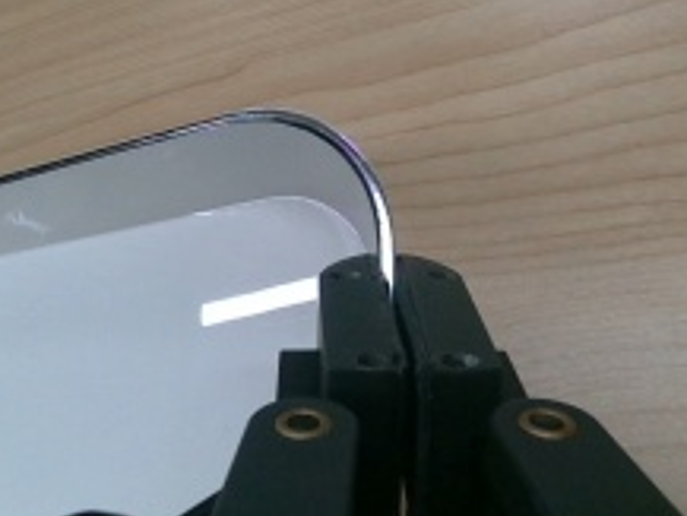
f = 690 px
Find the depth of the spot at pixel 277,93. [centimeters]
20.3 centimetres.

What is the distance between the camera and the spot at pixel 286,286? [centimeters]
16.2 centimetres.

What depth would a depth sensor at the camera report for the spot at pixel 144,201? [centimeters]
17.6 centimetres.

